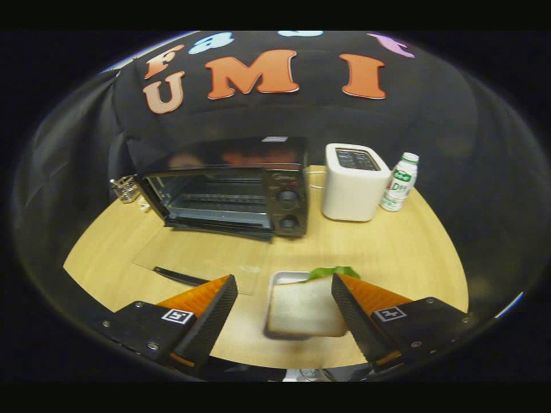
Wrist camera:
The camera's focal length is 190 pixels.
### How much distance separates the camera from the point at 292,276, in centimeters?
Looks like 29.7 centimeters.

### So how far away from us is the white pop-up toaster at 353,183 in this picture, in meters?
Looks like 0.332 meters.

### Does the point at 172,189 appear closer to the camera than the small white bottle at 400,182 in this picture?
No.

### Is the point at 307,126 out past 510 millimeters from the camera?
Yes.

